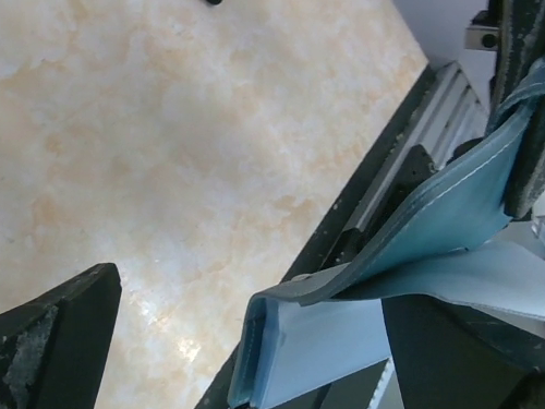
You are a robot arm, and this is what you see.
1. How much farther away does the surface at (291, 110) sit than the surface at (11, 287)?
That's about 20.3cm.
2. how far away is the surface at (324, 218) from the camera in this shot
About 48.4cm.
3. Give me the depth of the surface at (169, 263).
35.8cm or so.
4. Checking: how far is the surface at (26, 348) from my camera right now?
The depth is 8.6cm.
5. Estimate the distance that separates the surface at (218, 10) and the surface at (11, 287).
That's roughly 31.0cm.
